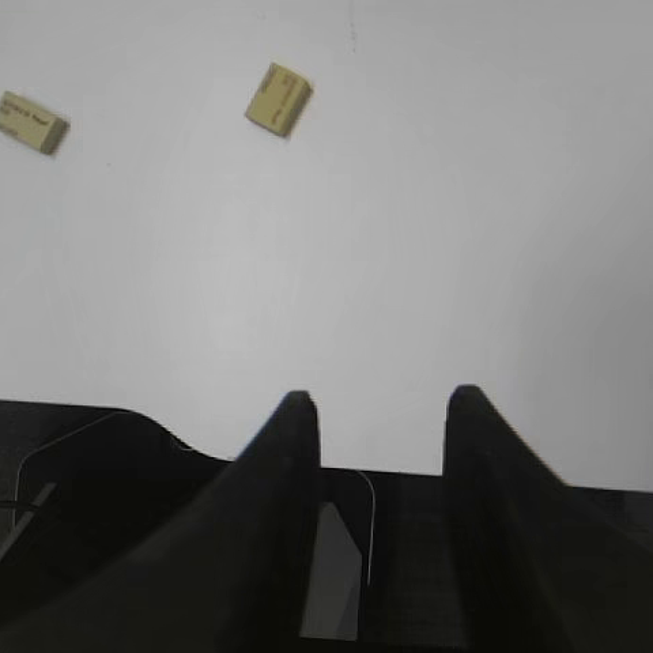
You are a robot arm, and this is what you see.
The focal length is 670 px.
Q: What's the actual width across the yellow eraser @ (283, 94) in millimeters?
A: 23
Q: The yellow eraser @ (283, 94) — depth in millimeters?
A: 342
